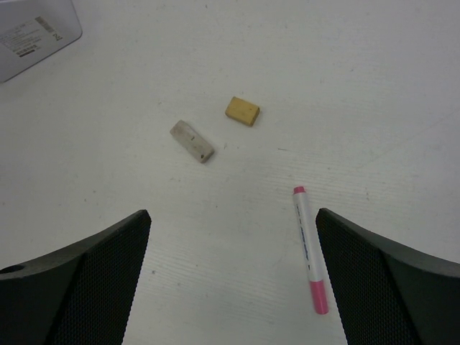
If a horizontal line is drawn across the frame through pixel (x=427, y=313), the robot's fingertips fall above it.
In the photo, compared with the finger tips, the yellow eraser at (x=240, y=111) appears higher.
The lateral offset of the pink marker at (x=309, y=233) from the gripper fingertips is 73 mm to the right.
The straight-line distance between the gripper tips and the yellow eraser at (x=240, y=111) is 182 mm.
